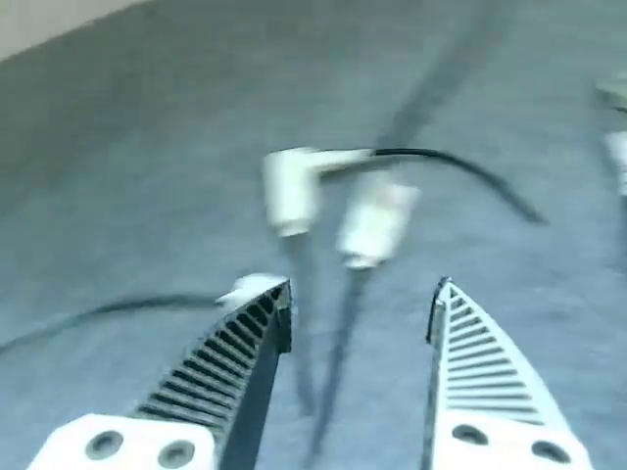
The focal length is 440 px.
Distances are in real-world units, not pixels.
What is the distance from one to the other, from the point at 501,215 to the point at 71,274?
32.8 centimetres

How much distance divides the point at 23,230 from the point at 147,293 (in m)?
0.135

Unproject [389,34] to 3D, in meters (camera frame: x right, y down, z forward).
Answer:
(0.053, -0.141, 0.310)

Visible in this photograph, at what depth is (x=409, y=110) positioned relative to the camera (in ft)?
0.987

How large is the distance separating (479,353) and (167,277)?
283mm

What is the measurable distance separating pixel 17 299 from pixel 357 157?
12.09 inches

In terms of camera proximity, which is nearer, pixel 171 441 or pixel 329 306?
pixel 171 441

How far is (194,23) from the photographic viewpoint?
0.351 metres

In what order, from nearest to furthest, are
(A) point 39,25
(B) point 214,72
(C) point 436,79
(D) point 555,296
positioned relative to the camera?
(D) point 555,296
(C) point 436,79
(B) point 214,72
(A) point 39,25

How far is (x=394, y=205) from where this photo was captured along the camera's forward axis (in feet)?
0.929

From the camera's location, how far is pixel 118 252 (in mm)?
350

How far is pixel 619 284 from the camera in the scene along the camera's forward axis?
256mm

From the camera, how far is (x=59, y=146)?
1.228 feet

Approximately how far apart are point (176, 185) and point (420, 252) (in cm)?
19.0

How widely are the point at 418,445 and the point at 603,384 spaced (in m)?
0.113

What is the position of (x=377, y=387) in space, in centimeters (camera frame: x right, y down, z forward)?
(4.2, 9.8, 28.8)

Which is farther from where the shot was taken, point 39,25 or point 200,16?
point 39,25

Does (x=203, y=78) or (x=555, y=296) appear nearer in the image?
(x=555, y=296)

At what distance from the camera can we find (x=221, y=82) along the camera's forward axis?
340mm

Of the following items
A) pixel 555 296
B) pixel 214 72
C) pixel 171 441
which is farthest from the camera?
pixel 214 72

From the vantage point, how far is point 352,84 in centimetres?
31.3

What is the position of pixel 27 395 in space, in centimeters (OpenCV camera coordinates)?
(-23.2, 12.9, 36.1)

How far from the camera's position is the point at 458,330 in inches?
4.05
